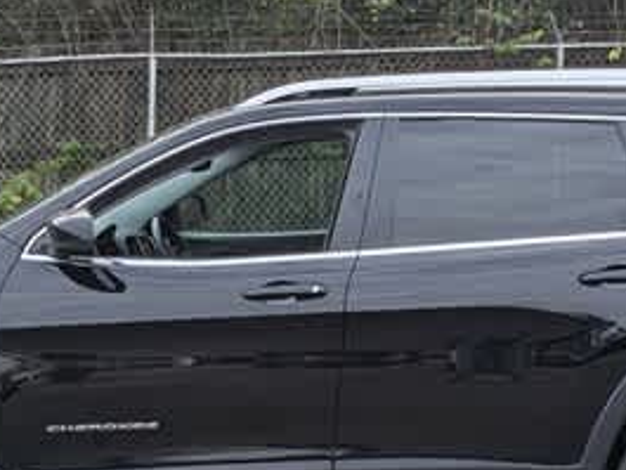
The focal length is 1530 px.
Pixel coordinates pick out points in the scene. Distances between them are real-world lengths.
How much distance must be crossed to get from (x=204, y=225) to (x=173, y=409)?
45.2 inches

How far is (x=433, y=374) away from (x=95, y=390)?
3.74 feet

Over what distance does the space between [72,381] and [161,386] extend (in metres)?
0.31

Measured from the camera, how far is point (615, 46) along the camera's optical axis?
1117cm

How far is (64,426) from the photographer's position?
5162mm

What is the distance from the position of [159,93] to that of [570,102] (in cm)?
662

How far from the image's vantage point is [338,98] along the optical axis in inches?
214

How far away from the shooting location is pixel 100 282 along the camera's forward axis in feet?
17.0

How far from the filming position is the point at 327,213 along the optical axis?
5.34 m

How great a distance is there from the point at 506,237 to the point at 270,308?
0.83m

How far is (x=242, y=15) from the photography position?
12519 mm

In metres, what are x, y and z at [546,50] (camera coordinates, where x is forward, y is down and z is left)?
(11.79, -1.41, -1.79)

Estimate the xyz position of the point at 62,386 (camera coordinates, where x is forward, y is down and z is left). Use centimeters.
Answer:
(516, 51, 85)

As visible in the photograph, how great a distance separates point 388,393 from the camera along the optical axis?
5.08m

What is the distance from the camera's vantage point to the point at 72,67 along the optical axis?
38.2 ft

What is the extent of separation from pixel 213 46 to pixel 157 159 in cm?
686

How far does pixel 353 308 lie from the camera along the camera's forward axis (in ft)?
16.7

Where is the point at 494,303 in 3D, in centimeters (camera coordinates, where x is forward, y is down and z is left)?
(505, 23, -60)
